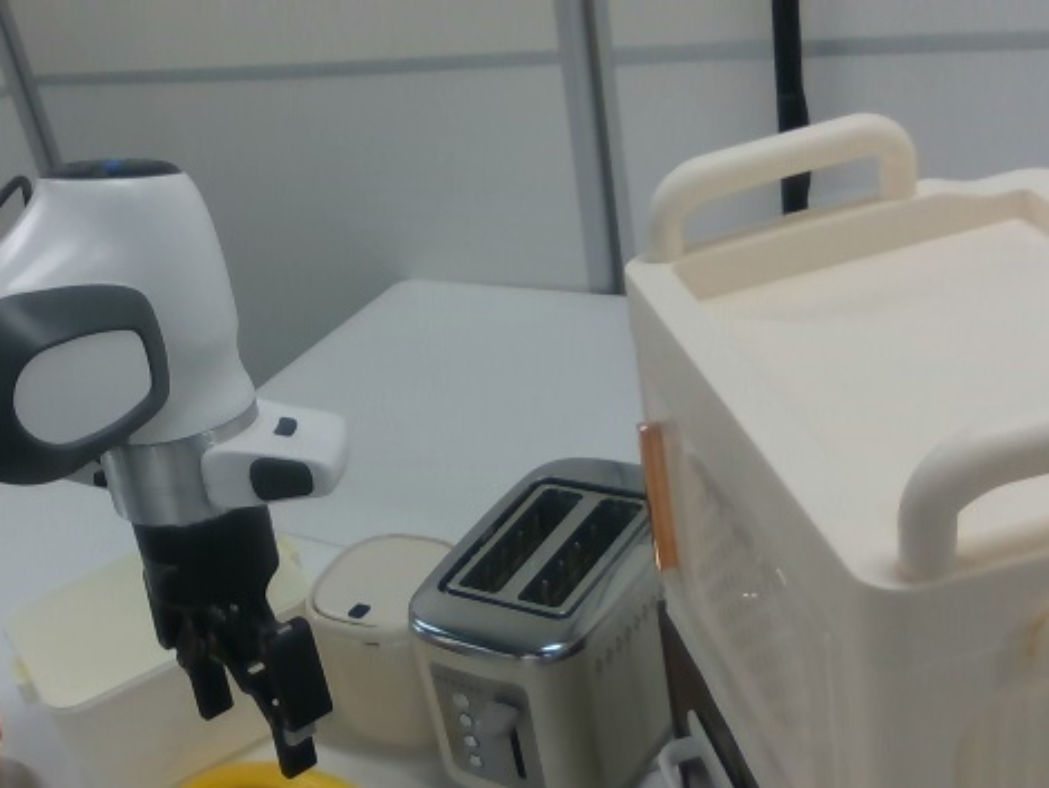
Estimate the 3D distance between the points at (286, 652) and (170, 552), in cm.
8.1
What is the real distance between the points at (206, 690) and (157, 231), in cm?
31.1
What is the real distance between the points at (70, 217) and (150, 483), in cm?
14.0
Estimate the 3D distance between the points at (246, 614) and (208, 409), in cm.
12.1
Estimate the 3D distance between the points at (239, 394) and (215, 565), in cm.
9.3
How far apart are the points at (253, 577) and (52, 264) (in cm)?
20.4
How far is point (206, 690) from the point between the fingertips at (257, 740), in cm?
4.8
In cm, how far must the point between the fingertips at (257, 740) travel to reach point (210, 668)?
5.4
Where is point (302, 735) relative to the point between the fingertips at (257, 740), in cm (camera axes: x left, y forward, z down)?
-2.9, -5.3, -1.0
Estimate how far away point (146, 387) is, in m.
0.635
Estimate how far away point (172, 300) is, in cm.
65.0
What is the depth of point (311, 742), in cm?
76.5
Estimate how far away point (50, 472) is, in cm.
62.7
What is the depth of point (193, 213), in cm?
65.3
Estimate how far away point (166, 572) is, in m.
0.726
